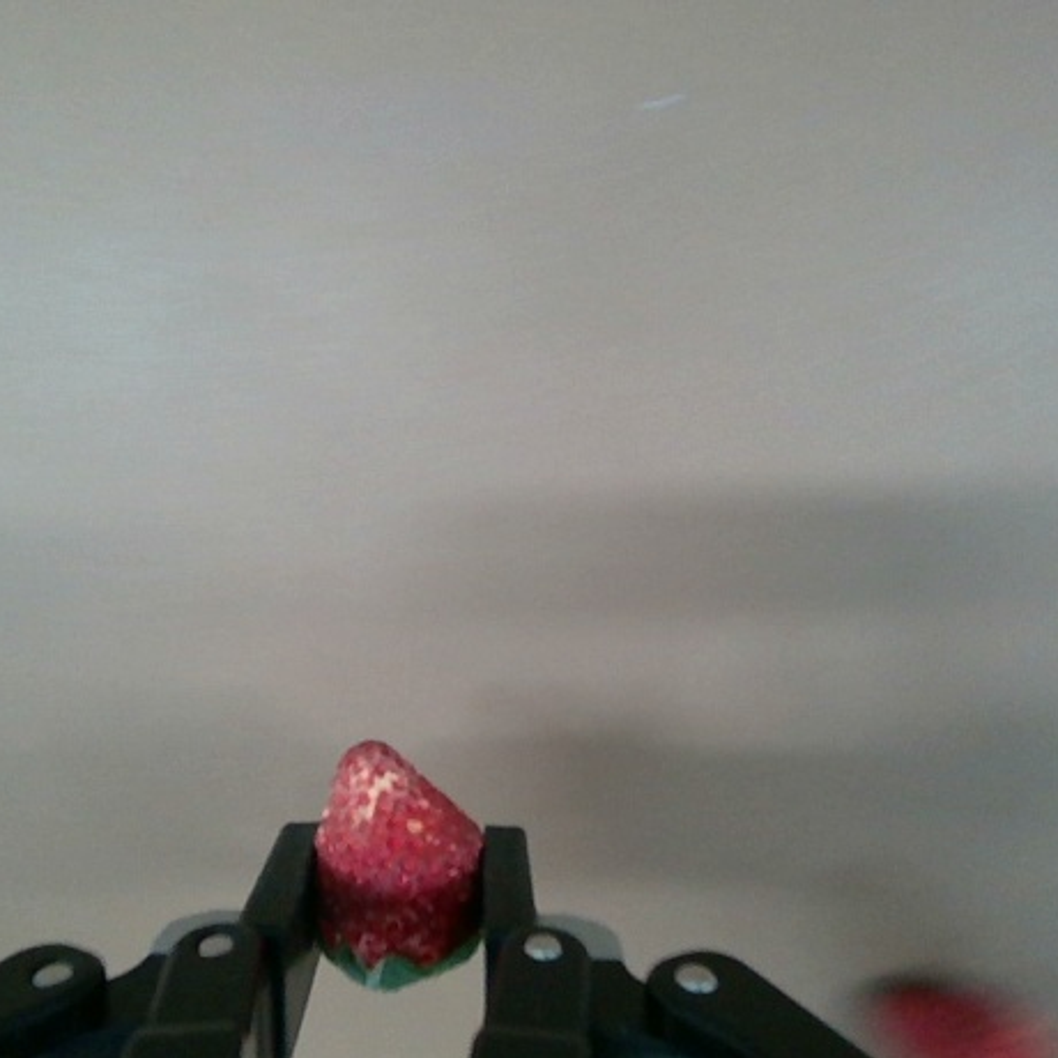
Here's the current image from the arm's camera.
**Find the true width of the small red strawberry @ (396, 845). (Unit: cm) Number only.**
2.5

